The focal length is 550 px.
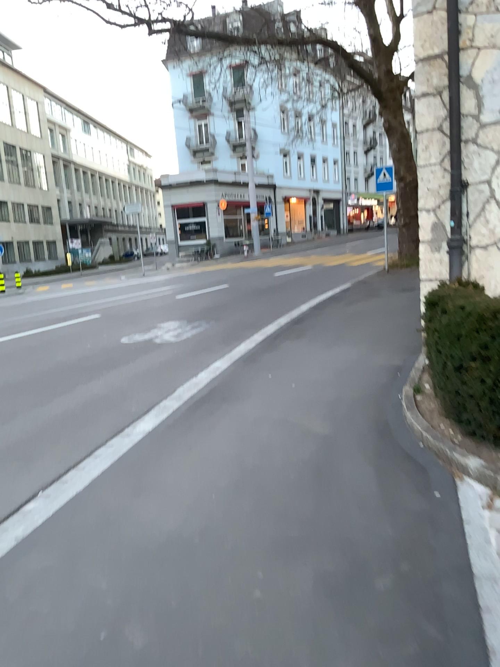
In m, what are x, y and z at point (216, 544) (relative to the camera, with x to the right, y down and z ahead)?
(-0.17, 1.12, 2.82)

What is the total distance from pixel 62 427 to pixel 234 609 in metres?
3.11

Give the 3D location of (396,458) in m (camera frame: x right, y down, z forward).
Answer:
(0.94, 0.85, 3.55)

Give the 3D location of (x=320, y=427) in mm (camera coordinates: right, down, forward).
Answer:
(555, 785, 4285)

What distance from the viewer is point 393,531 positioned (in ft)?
8.94

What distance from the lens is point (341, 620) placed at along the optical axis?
2160 mm

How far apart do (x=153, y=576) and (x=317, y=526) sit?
86cm

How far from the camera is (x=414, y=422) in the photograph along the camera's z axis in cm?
391

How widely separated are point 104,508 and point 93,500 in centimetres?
16

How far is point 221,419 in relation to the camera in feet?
15.7

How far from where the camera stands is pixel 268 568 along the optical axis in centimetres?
256

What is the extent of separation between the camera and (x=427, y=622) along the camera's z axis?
2.09 metres

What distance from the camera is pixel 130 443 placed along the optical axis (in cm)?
457

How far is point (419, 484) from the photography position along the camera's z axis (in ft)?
10.4

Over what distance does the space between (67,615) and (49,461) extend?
2.13m

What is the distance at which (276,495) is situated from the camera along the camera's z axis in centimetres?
327

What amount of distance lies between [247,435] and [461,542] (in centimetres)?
202
